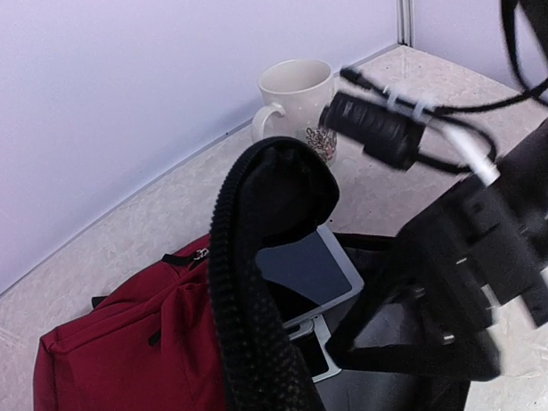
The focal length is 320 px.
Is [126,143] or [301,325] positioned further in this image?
[126,143]

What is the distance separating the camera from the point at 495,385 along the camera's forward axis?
0.21 meters

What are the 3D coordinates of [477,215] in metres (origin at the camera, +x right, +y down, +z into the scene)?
(0.073, 0.004, 0.098)

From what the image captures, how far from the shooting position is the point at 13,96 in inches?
12.67

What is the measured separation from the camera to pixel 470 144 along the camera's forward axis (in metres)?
0.11

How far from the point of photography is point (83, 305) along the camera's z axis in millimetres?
377

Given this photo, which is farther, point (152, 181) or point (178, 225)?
point (152, 181)

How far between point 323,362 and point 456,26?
726 mm

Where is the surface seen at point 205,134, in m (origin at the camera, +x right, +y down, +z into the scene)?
(-0.125, -0.130, 0.557)

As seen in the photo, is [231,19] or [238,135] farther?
[238,135]

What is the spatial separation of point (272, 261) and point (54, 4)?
0.44 meters

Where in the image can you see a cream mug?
(296,95)

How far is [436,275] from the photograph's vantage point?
10.4 centimetres

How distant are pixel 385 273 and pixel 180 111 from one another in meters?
0.47

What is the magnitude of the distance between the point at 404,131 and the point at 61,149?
0.48 meters

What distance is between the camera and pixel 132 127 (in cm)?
46.8

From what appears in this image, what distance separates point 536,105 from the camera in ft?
1.39

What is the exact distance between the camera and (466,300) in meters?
0.10
